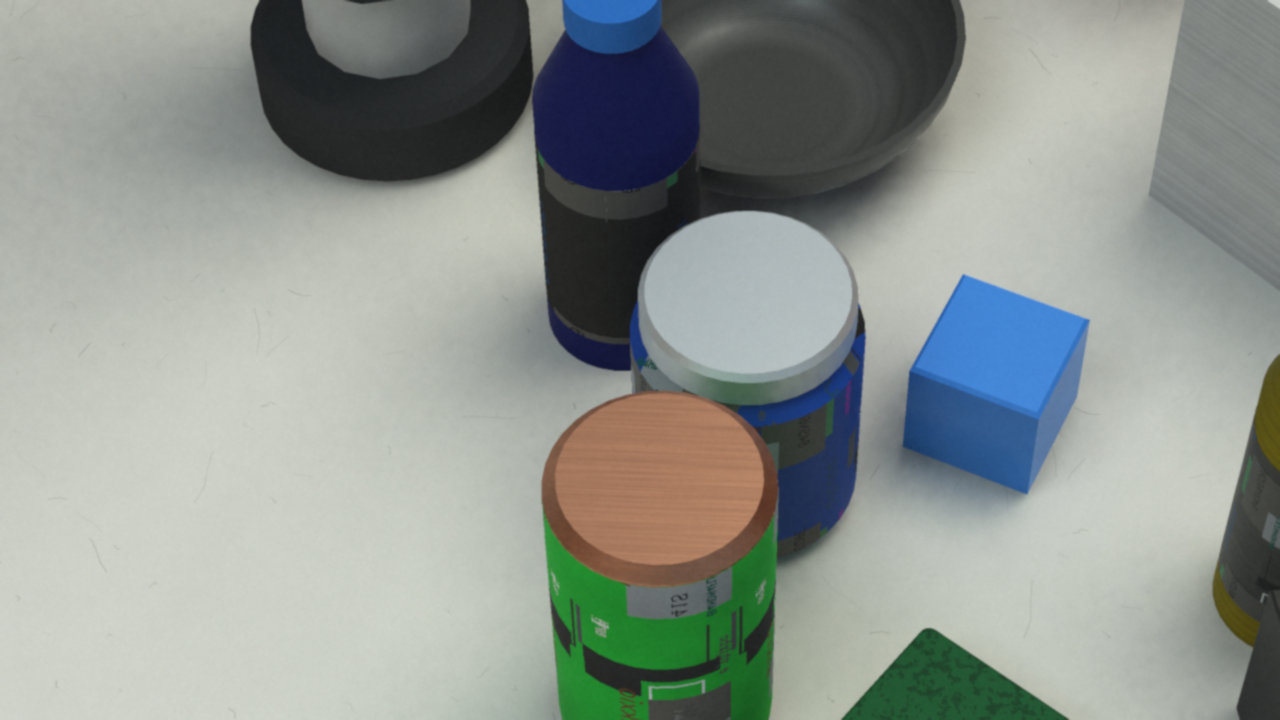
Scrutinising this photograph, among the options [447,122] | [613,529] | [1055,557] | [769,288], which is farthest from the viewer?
[447,122]

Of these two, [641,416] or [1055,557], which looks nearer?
[641,416]

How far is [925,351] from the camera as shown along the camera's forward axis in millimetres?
913

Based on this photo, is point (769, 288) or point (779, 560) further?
point (779, 560)

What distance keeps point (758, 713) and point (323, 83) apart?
28.9 centimetres

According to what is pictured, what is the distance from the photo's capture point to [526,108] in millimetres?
1040

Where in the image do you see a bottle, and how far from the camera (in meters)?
[611, 167], 0.883 meters

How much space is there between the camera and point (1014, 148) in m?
1.023

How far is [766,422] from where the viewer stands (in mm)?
854

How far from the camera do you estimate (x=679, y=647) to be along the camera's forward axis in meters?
0.800

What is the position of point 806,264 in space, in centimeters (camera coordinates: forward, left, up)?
(86.5, -5.1, 2.9)

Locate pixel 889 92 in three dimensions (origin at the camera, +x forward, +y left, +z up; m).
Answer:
(1.029, -0.090, 0.097)

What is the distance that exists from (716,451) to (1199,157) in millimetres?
263

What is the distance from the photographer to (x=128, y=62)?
41.67 inches

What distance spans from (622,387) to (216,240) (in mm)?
158

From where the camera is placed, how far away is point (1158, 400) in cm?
95.4

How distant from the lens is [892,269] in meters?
0.991

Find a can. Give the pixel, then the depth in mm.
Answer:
(662, 561), 774 mm
